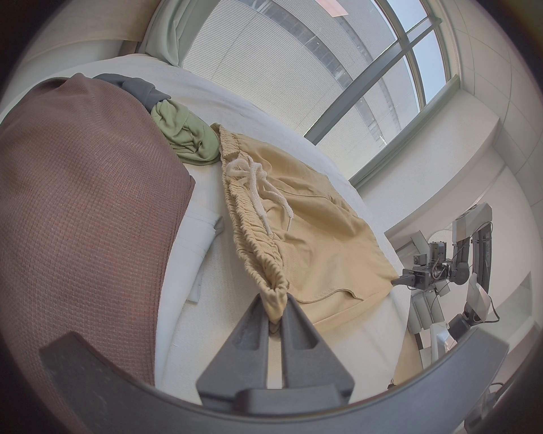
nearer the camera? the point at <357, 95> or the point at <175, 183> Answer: point at <175, 183>
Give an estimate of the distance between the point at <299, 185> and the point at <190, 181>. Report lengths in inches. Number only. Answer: 6
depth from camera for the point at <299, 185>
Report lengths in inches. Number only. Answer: 9
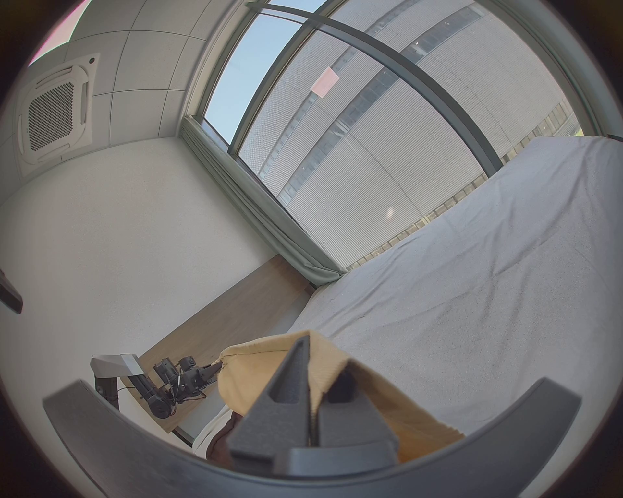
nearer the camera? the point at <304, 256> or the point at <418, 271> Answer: point at <418, 271>
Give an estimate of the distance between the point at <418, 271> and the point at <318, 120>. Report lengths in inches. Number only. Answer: 46
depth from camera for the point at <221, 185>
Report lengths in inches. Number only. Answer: 56
